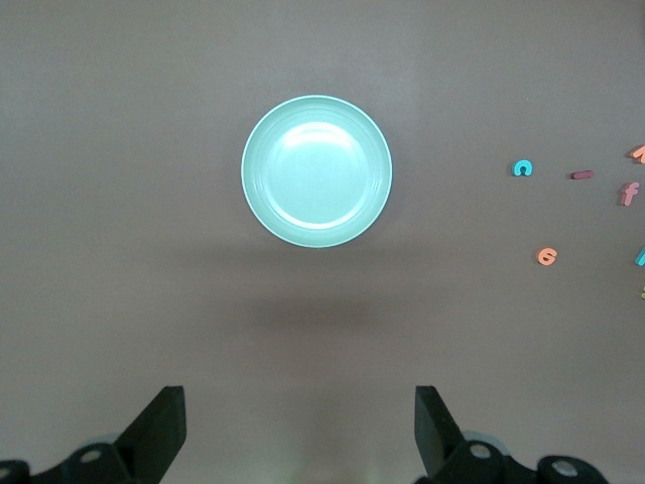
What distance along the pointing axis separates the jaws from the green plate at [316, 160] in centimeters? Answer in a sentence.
Along the tool axis, the green plate at [316, 160] sits beyond the tool tip by 37.9 cm.
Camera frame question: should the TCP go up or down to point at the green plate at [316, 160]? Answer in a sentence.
In the wrist camera image, pointing straight at the green plate at [316, 160] requires the gripper to move up.
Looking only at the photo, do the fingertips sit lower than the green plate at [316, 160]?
Yes.
